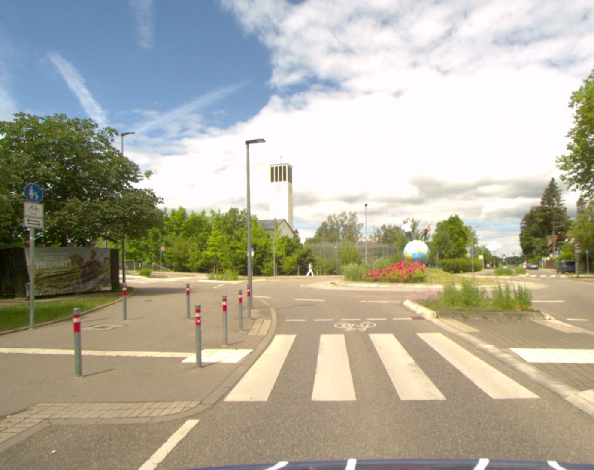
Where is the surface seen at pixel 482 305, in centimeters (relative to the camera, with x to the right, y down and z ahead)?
(529, 199, 1032)

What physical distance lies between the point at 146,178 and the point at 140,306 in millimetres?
8774

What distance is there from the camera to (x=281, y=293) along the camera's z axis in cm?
2045

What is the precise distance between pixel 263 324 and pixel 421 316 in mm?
4343

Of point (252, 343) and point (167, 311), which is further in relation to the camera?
point (167, 311)

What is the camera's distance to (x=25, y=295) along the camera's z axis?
15884 mm

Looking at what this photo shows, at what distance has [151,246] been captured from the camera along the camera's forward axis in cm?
5418

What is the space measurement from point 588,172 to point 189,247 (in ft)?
151

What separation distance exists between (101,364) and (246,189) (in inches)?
256

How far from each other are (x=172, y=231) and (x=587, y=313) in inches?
2006

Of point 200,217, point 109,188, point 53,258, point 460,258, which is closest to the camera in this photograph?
point 53,258

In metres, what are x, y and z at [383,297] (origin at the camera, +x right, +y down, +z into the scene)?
(3.88, 2.78, 16.67)

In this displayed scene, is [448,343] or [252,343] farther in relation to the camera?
[252,343]

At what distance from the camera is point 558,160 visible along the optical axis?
42.7 m

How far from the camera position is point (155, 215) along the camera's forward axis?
1769 centimetres

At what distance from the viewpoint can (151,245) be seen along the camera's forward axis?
2136 inches

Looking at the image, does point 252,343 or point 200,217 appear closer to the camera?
point 252,343

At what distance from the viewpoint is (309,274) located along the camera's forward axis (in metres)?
42.8

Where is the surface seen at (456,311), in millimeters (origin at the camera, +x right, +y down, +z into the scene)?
(4520, 2151, 10280)

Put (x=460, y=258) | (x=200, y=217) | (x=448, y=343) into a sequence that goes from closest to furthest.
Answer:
(x=448, y=343), (x=460, y=258), (x=200, y=217)

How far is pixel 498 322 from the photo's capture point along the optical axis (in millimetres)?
9214

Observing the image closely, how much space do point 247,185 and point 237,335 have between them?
4842mm

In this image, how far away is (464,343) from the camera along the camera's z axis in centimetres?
709
